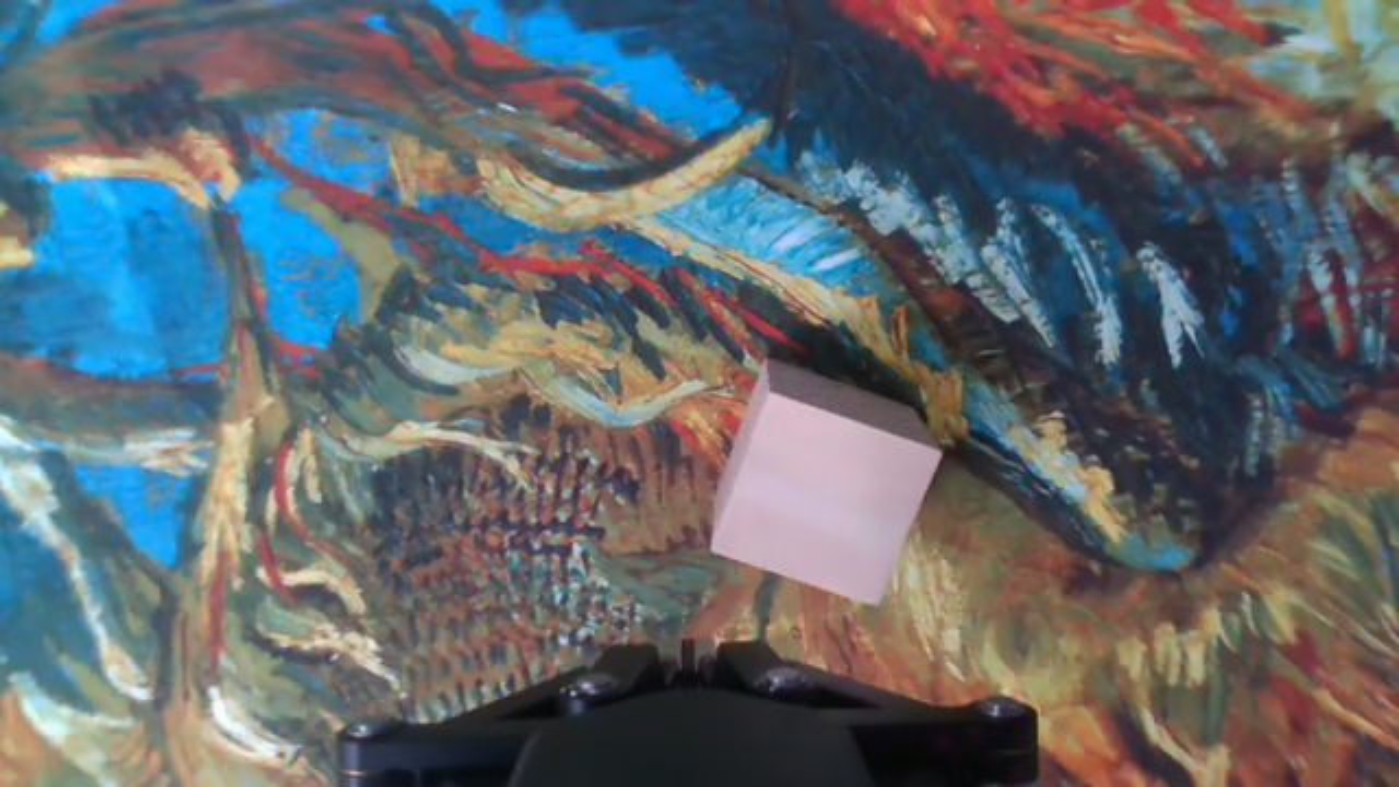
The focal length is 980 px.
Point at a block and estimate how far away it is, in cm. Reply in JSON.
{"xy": [833, 460], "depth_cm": 31.6}
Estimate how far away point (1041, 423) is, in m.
0.368
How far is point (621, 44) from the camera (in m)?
0.343
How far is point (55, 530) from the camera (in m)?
0.393
